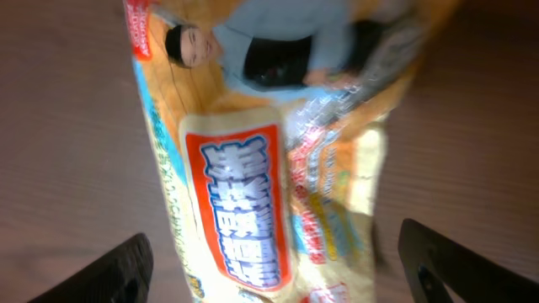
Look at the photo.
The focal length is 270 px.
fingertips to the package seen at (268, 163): 0.037 metres
